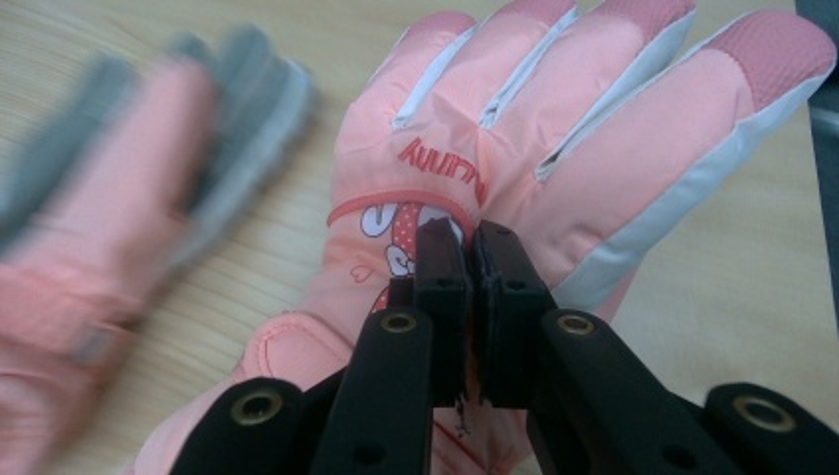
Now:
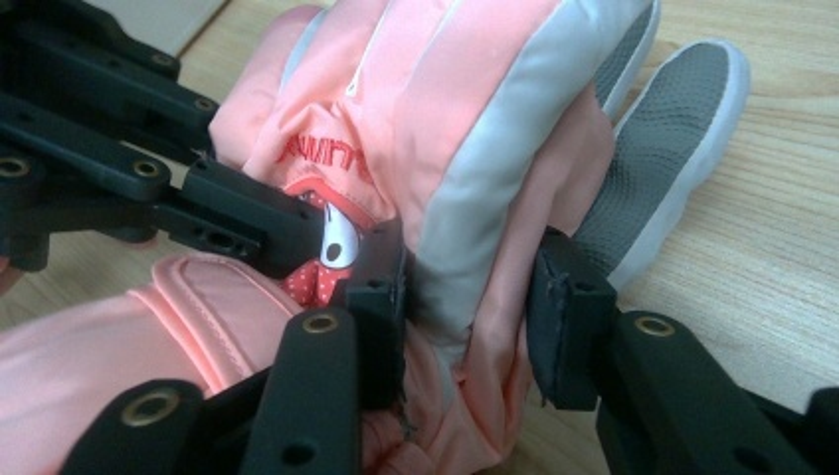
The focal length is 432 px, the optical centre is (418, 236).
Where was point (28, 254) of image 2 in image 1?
moved
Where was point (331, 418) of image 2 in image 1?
on the gripper
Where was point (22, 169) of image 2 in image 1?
moved
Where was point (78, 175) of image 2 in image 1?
moved
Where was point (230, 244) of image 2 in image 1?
moved
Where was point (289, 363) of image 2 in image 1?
on the gripper
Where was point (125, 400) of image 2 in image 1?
on the gripper
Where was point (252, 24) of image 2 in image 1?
out of view
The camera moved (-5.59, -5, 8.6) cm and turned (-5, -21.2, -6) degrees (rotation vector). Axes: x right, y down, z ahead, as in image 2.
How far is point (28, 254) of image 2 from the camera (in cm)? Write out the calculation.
Same point in image 1: it moved, so can't triangulate
Depth ≈ 8.6 cm
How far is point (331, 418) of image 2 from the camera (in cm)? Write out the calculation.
Same point in image 1: it moves with the camera, so can't triangulate
Depth ≈ 4.8 cm
